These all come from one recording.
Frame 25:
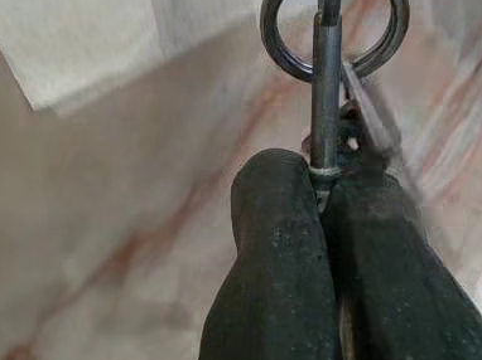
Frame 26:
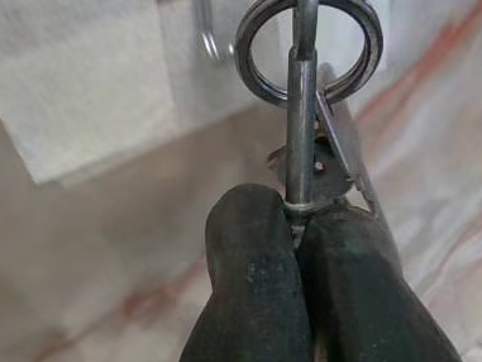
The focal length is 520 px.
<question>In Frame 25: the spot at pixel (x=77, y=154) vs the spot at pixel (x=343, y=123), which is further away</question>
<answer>The spot at pixel (x=77, y=154).</answer>
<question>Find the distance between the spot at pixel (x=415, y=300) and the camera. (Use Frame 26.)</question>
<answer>6.8 cm.</answer>
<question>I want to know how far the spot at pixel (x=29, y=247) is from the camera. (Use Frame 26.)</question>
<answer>12.5 cm.</answer>
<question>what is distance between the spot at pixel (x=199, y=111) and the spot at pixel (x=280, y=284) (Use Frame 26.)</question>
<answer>6.3 cm.</answer>
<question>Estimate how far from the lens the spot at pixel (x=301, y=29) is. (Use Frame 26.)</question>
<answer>9.9 cm.</answer>
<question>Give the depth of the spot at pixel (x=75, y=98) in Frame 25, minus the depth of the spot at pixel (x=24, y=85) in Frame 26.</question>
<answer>2.4 cm.</answer>
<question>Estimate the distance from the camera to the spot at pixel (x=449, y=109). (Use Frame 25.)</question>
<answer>30.6 cm.</answer>
